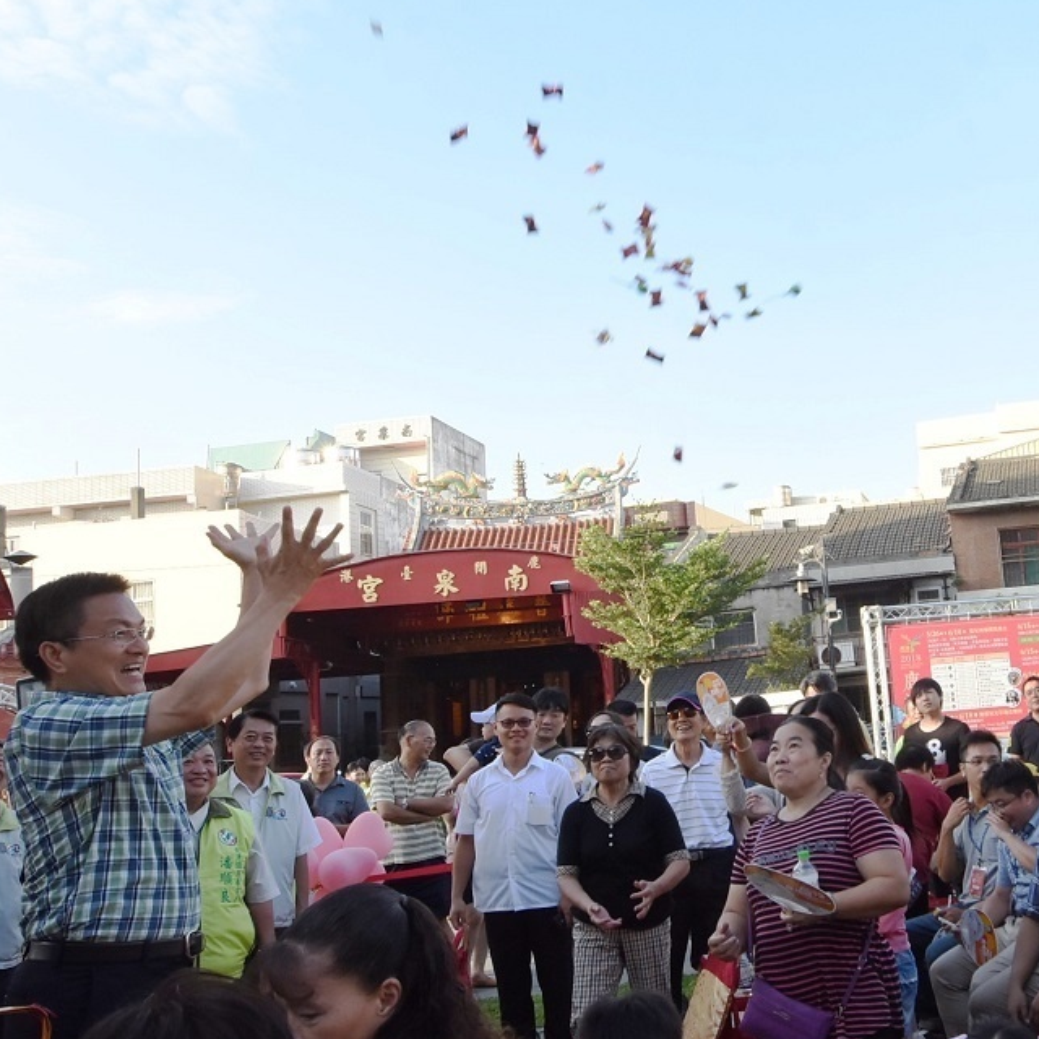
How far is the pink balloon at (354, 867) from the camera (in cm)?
677.7
